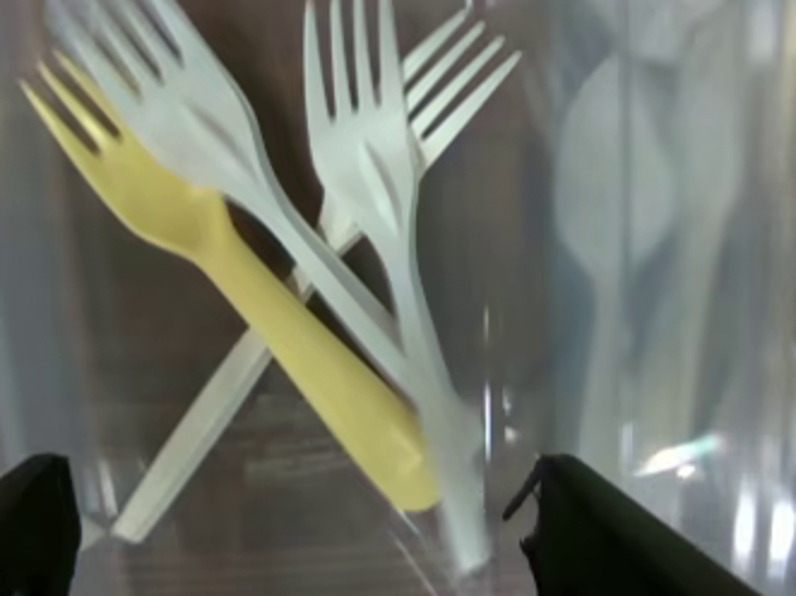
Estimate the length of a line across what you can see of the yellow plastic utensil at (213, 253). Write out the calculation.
Real size ~ 16.3 cm
Edge pixels: (41, 73), (437, 486)
Size in pixels = sqrt((437 - 41)**2 + (486 - 73)**2) = 572 px
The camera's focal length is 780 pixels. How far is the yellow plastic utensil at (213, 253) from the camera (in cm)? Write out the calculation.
Distance from the camera = focal length * real size / size in pixels = 780 * 16.3 / 572 = 22.2 cm
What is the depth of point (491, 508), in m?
0.24
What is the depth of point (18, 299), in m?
0.21
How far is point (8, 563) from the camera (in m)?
0.07
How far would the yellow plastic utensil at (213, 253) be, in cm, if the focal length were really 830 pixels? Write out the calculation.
Distance from the camera = focal length * real size / size in pixels = 830 * 16.3 / 572 = 23.7 cm
